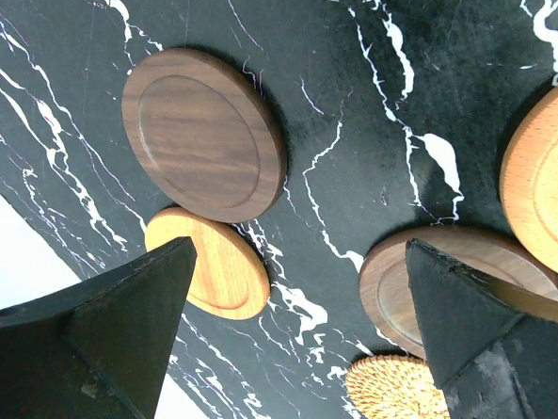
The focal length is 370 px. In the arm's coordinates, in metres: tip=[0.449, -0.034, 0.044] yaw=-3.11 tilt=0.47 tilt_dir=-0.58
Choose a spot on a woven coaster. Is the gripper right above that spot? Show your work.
Woven coaster: at (390, 386)
Spot straight below the gripper: (323, 203)
Offset right in the picture ≈ 0.050 m
Offset up in the picture ≈ -0.124 m
Picture right, in the arm's axes = (cos(yaw), sin(yaw)) = (cos(-3.11), sin(-3.11)) = (-1.000, -0.032)
Picture up, in the arm's axes = (-sin(yaw), cos(yaw)) = (0.032, -1.000)
Move = offset right * picture right + offset up * picture up = 0.050 * (-1.000, -0.032) + (-0.124) * (0.032, -1.000) = (-0.054, 0.122) m
New position = tip + move = (0.449, -0.034) + (-0.054, 0.122) = (0.395, 0.088) m
Distance to move = sqrt((-0.054)^2 + 0.122^2) = 0.133 m
Lined up (within 0.02 m)? 0.133 >= 0.02, so no
